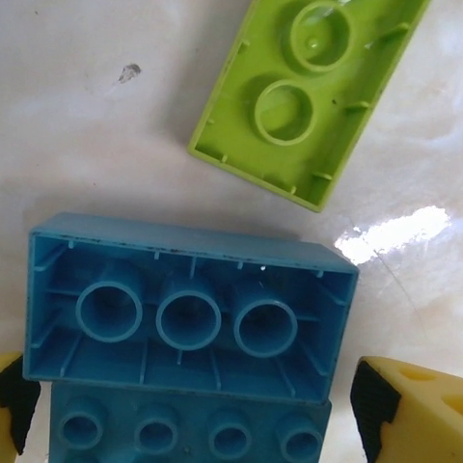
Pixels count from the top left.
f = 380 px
- In the camera's image, would moving the lime green brick located at (308, 96) straight to the right head it toward the blue brick located at (187, 309)?
- No
- Would pushing the lime green brick located at (308, 96) toward the blue brick located at (187, 309) send it rightward in this image?
- No
- Reading the image line by line, starting at the top like a page of text, which of the blue brick located at (187, 309) or the lime green brick located at (308, 96) comes earlier?
- The lime green brick
